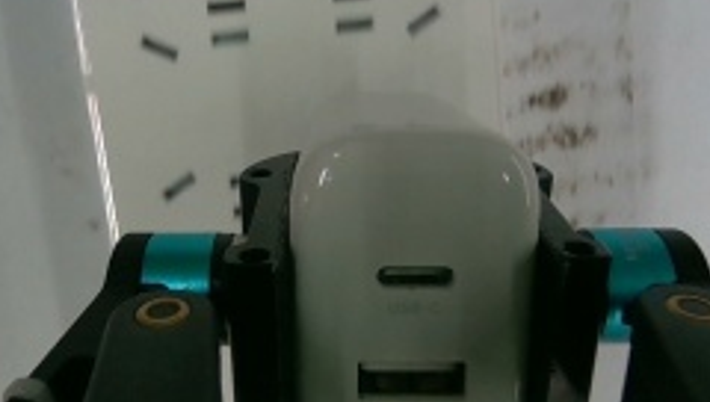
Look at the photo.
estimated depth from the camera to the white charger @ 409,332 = 3 inches.
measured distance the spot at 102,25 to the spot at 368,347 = 3 inches.
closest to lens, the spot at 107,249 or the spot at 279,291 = The spot at 279,291.
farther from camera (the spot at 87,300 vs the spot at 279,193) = The spot at 87,300.
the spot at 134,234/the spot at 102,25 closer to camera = The spot at 134,234.
